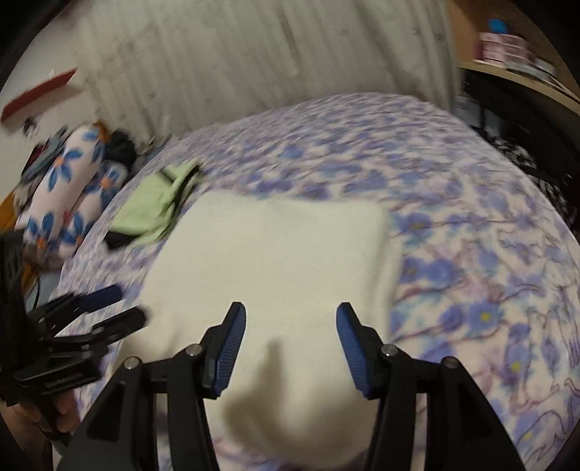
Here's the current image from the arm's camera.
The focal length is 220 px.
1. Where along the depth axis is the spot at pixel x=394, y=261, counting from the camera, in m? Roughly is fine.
0.25 meters.
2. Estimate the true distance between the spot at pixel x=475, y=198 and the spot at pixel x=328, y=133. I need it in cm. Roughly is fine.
43 centimeters.
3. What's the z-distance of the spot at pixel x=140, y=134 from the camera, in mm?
1110 millimeters.
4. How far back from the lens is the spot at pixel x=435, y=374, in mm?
61 millimeters.
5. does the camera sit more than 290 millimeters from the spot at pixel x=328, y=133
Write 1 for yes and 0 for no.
1
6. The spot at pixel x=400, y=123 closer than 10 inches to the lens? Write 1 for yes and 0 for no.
0
